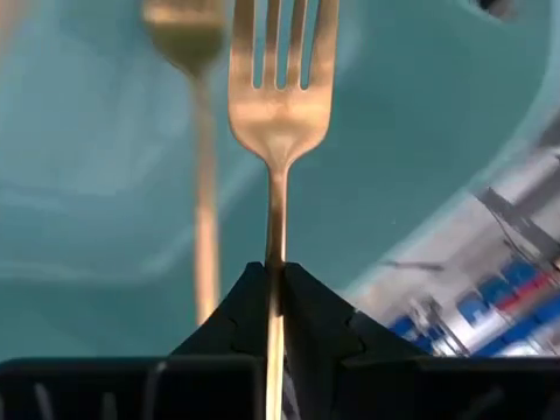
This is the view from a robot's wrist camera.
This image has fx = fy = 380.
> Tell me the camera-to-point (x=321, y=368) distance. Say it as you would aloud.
Seventy-three millimetres
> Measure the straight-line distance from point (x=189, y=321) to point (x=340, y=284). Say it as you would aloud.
Ninety millimetres
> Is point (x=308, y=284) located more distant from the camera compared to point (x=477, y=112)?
Nope
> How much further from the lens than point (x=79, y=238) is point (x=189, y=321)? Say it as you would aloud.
Forty-one millimetres
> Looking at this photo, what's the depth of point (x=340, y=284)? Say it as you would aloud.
One hundred sixty-four millimetres
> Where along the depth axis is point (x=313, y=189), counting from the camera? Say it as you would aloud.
One hundred seventy-three millimetres
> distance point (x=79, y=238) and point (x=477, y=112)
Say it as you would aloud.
One hundred sixty-seven millimetres
